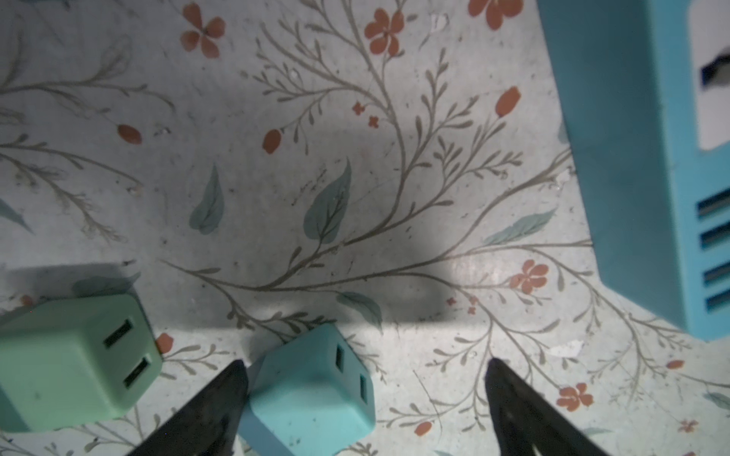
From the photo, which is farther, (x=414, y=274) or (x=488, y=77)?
(x=414, y=274)

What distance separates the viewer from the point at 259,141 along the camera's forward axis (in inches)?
3.59

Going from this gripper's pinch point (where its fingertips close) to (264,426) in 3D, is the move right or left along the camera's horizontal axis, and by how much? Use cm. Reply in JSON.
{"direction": "left", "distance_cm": 3.8}

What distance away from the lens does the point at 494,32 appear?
0.082m

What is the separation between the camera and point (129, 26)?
0.080 meters

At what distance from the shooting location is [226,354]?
0.119m

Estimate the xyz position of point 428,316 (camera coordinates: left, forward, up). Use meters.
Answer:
(-0.028, 0.114, -0.037)

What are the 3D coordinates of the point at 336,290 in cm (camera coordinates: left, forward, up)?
(1.3, 11.0, -2.5)

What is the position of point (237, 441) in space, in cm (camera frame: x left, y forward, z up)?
(6.8, 13.7, -10.7)

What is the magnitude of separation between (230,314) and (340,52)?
0.351 feet

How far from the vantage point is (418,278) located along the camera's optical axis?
108mm

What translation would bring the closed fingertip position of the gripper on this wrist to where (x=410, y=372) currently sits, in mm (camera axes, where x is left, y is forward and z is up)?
(-22, 30, -15)

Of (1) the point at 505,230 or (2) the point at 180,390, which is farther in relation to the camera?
(2) the point at 180,390

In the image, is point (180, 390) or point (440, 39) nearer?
point (440, 39)

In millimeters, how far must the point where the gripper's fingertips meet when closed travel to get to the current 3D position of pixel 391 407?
52

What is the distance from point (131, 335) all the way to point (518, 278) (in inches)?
6.39

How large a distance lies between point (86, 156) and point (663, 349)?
10.06 inches

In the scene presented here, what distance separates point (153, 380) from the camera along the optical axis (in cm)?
11.2

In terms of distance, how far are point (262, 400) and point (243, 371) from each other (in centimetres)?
1.2

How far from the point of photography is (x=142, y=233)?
101mm

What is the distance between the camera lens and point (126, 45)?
8.2 cm

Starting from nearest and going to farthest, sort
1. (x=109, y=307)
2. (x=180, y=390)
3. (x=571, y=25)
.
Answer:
(x=571, y=25) → (x=109, y=307) → (x=180, y=390)

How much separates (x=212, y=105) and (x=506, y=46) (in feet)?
0.327

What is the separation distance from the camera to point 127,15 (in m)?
0.080

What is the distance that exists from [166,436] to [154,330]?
0.228ft

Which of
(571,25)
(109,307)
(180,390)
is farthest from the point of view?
(180,390)

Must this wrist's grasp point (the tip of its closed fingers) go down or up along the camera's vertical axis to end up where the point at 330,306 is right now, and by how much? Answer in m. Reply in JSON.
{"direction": "up", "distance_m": 0.019}
